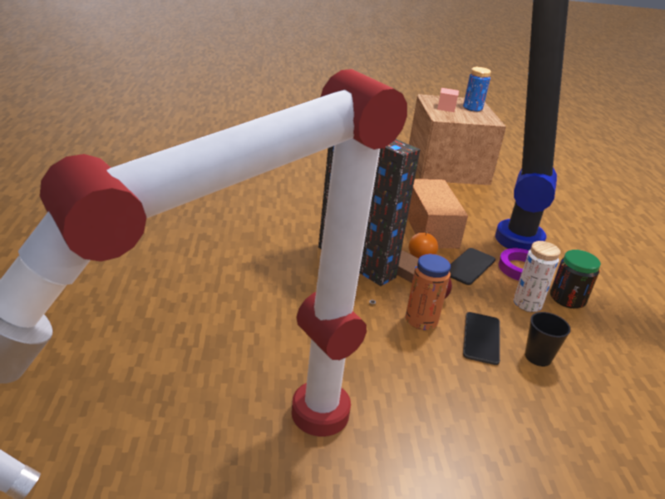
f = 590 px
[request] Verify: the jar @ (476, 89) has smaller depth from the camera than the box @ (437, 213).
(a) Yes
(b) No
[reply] (b) No
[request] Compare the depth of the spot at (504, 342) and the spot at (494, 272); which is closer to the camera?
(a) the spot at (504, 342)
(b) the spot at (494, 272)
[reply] (a) the spot at (504, 342)
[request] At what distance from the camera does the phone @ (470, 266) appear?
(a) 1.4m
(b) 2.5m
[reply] (a) 1.4m
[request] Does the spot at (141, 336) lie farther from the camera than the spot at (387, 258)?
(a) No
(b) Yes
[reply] (a) No
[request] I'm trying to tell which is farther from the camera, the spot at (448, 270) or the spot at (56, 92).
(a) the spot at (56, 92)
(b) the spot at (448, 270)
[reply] (a) the spot at (56, 92)
